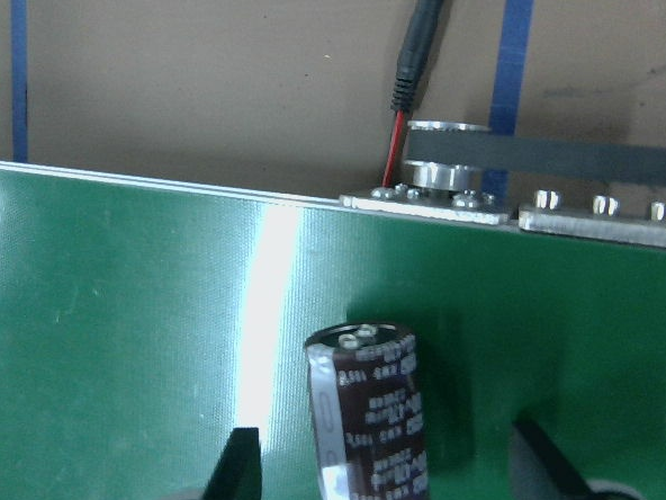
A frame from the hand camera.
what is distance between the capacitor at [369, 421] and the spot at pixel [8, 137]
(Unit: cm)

26.0

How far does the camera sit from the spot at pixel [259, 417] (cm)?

17.7

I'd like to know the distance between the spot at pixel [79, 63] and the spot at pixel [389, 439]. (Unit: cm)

23.7

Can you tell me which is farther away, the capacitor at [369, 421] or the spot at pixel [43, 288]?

spot at pixel [43, 288]

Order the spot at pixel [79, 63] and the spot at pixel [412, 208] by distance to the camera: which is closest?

spot at pixel [412, 208]

